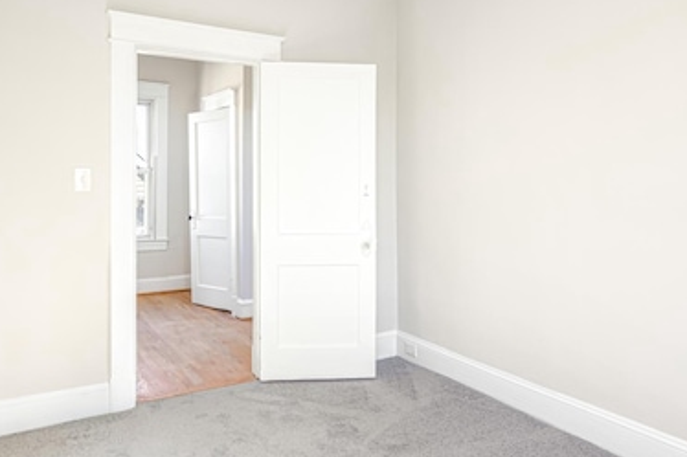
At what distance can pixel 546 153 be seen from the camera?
10.6 feet

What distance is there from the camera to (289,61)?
13.7 ft

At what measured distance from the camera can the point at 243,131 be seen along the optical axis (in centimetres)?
629

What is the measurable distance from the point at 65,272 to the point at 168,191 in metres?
4.61

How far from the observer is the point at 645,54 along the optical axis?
267cm

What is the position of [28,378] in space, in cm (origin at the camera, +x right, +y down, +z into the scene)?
(-166, 81, 339)

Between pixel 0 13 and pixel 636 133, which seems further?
pixel 0 13

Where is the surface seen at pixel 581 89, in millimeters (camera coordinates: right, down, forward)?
(1192, -695, 3007)

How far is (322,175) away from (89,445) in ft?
6.76

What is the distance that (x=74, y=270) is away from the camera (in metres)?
3.52

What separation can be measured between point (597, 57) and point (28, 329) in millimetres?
3238

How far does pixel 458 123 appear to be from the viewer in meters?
3.95

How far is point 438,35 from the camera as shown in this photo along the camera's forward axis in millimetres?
4130

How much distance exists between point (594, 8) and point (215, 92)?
4.96 meters

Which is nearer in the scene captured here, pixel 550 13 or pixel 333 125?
pixel 550 13

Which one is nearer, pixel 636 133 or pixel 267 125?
pixel 636 133

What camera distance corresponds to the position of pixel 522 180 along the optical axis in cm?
341

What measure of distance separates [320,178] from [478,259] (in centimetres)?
116

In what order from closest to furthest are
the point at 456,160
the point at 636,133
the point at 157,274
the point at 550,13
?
1. the point at 636,133
2. the point at 550,13
3. the point at 456,160
4. the point at 157,274

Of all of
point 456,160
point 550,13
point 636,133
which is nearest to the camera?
point 636,133

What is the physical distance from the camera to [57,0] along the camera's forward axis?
3473mm

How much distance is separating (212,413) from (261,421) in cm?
33

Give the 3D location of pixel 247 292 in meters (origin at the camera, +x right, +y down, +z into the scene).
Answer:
(-0.96, 0.66, 6.28)
